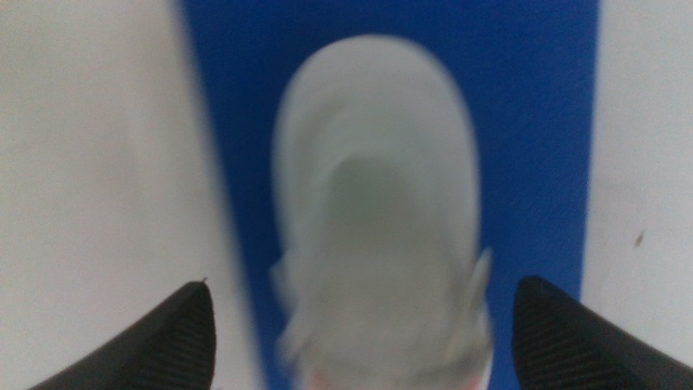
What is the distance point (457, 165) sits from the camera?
143 millimetres

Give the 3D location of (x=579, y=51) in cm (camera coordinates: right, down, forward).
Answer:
(6.0, -3.8, 13.0)

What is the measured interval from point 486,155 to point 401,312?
0.182ft

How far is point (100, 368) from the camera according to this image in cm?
8.2

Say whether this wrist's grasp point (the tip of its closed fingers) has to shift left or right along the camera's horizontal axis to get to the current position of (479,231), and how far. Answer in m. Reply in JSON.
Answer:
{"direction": "right", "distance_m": 0.035}

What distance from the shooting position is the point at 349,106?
0.140 meters

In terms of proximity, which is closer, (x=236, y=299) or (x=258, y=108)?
(x=258, y=108)

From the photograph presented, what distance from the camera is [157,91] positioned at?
144 millimetres

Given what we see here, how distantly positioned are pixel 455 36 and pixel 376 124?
0.031 metres

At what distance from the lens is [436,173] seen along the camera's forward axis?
0.144m

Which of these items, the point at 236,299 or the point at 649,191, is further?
the point at 236,299

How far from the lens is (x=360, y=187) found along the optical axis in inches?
5.70

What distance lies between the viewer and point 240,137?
147 millimetres

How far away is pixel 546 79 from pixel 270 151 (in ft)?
0.264

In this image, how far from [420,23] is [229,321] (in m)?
0.116

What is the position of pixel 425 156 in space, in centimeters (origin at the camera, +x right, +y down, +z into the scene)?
(2.1, -1.2, 14.2)

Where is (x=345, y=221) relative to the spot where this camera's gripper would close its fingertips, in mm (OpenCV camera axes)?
(-6, -21, 29)

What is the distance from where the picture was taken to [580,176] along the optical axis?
141 mm

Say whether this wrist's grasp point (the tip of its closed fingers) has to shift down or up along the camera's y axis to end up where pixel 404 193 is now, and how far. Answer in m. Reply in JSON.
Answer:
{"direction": "up", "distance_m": 0.030}

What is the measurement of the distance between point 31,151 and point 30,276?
0.160 ft

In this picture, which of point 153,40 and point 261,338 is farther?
point 261,338

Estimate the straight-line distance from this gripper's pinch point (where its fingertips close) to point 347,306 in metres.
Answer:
0.039

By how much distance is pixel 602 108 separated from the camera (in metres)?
0.134

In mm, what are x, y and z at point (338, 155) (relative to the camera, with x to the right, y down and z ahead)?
(-4, -12, 143)
